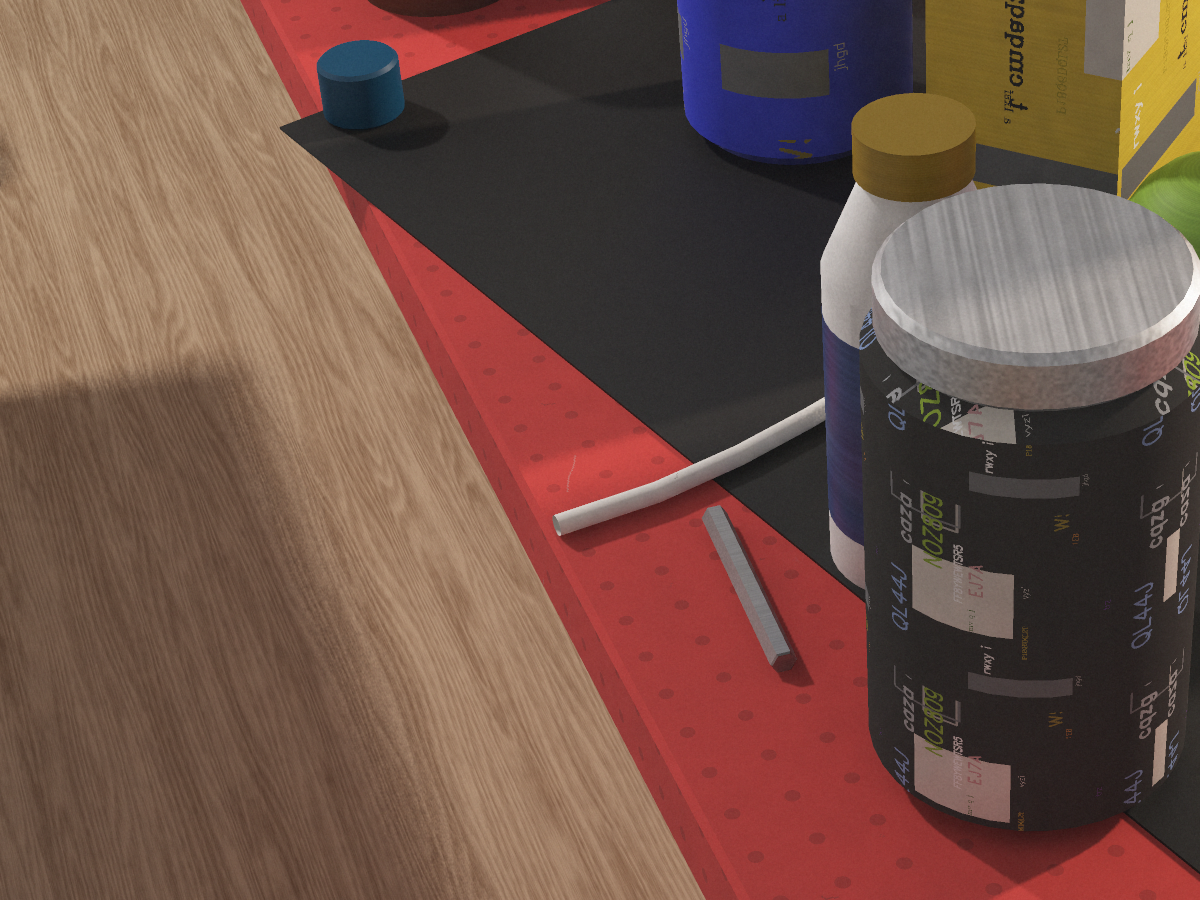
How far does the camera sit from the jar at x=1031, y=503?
approx. 57.5 centimeters

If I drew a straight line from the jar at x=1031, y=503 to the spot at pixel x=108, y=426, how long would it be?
approx. 160.3 centimeters

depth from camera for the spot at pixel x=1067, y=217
approx. 59.8 centimeters

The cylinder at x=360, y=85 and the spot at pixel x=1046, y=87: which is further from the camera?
the cylinder at x=360, y=85

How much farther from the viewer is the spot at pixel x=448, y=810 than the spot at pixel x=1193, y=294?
approx. 116.1 centimeters

